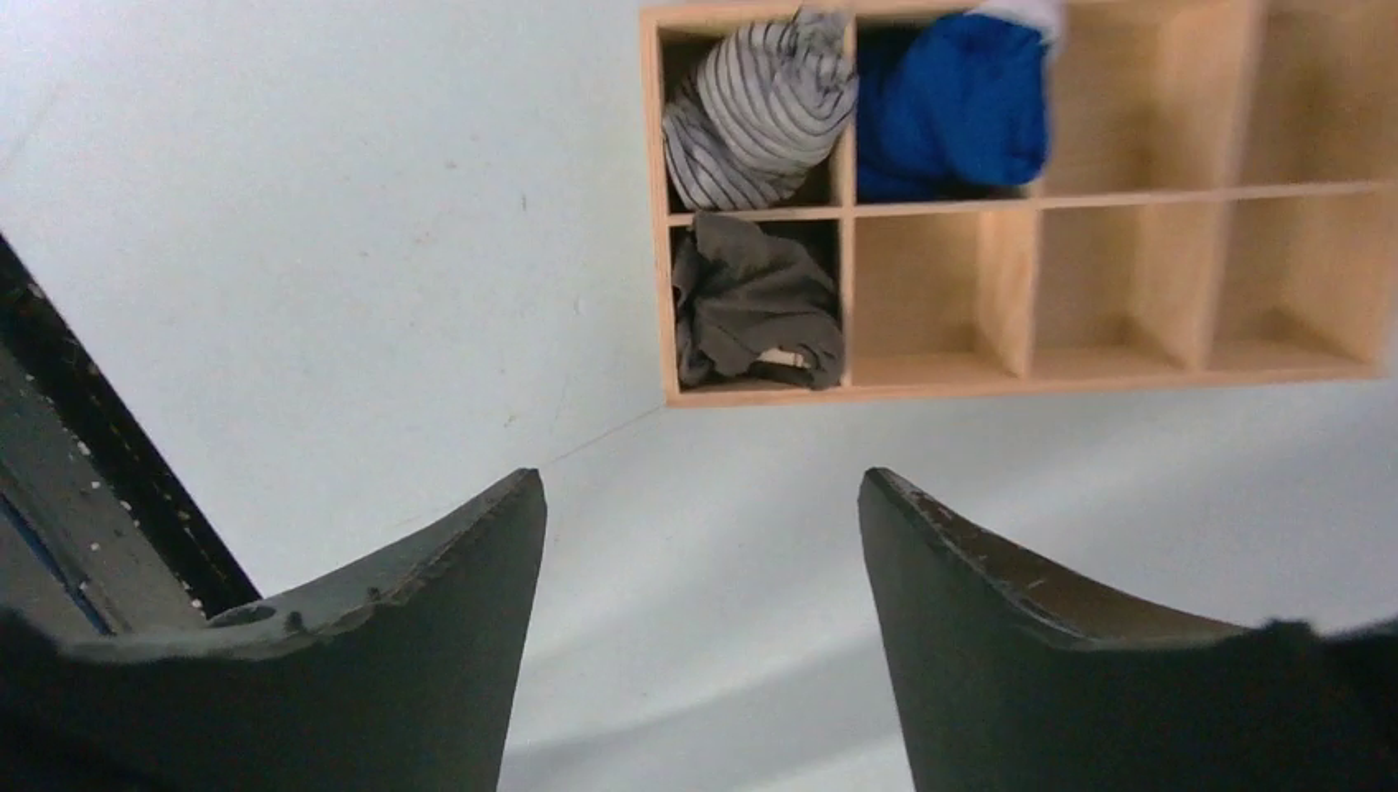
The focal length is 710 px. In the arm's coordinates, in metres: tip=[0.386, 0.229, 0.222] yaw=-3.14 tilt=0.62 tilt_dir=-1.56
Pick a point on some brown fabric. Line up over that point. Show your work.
Brown fabric: pixel (754, 289)
Going straight down, the gripper lands at: (705, 348)
Error right in the picture ≈ 0.019 m
Error up in the picture ≈ 0.024 m
Picture right, in the arm's axes = (cos(yaw), sin(yaw)) = (cos(-3.14), sin(-3.14)) = (-1.000, -0.002)
Picture up, in the arm's axes = (-sin(yaw), cos(yaw)) = (0.002, -1.000)
Move = error right × picture right + error up × picture up = 0.019 × (-1.000, -0.002) + 0.024 × (0.002, -1.000) = (-0.019, -0.024) m
Goal = tip + move = (0.386, 0.229) + (-0.019, -0.024) = (0.367, 0.205) m
Length of the move = √((-0.019)² + (-0.024)²) = 0.031 m
Lined up before moving (within 0.02 m)? 0.031 ≥ 0.02, so no
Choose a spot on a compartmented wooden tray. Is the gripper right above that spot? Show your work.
Compartmented wooden tray: pixel (1181, 264)
Going straight down, the gripper lands at: (705, 348)
Error right in the picture ≈ 0.202 m
Error up in the picture ≈ 0.033 m
Picture right, in the arm's axes = (cos(yaw), sin(yaw)) = (cos(-3.14), sin(-3.14)) = (-1.000, -0.002)
Picture up, in the arm's axes = (-sin(yaw), cos(yaw)) = (0.002, -1.000)
Move = error right × picture right + error up × picture up = 0.202 × (-1.000, -0.002) + 0.033 × (0.002, -1.000) = (-0.202, -0.033) m
Goal = tip + move = (0.386, 0.229) + (-0.202, -0.033) = (0.184, 0.196) m
Length of the move = √((-0.202)² + (-0.033)²) = 0.205 m
Lined up (within 0.02 m)? 0.205 ≥ 0.02, so no
